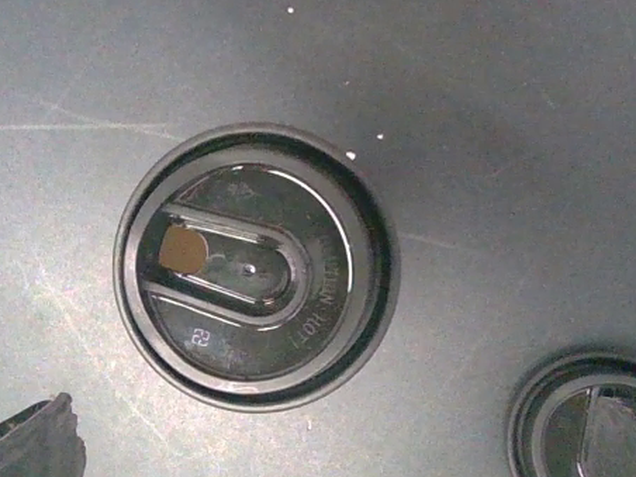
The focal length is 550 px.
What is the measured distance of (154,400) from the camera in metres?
0.285

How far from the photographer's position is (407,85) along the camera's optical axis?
276 millimetres

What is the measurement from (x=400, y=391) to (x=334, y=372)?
0.402 feet

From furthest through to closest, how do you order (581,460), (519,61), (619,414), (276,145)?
(519,61) > (581,460) > (276,145) > (619,414)

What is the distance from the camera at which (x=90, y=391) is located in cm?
28.8

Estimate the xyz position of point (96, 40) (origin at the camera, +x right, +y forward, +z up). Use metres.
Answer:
(-0.116, 0.285, 0.104)

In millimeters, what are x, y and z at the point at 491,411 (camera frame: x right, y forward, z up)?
(87, 275, -87)

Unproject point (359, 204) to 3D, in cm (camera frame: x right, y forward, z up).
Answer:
(1.2, 16.2, 1.0)

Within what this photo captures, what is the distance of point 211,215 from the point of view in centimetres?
15.8

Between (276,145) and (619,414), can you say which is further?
(276,145)

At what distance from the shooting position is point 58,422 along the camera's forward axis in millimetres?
88

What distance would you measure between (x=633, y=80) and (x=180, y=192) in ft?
0.767

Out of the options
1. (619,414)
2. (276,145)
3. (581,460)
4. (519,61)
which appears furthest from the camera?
(519,61)

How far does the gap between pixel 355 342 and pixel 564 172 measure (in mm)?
168

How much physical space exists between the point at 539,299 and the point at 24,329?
266 millimetres

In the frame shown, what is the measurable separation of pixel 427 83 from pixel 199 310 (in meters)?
0.176

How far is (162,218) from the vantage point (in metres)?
0.157

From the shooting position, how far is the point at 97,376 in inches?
11.31

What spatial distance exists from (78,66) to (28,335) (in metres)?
0.144

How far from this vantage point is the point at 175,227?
0.160 metres

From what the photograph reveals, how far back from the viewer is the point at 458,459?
276mm

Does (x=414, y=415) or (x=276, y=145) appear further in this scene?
(x=414, y=415)

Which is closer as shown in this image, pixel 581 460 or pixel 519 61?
pixel 581 460
